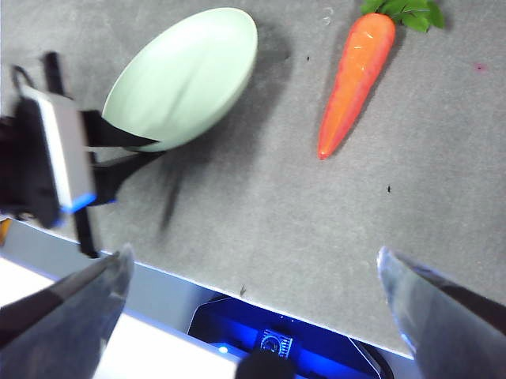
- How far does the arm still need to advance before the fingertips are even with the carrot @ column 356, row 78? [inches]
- 8.5 in or so.
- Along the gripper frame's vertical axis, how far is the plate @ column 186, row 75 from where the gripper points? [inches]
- The gripper should go 1.8 in up.
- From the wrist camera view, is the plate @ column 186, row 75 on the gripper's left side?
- Yes.
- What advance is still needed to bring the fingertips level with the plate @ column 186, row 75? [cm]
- About 31.4 cm along the axis.
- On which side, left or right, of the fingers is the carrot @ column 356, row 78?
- It's right for the carrot @ column 356, row 78.
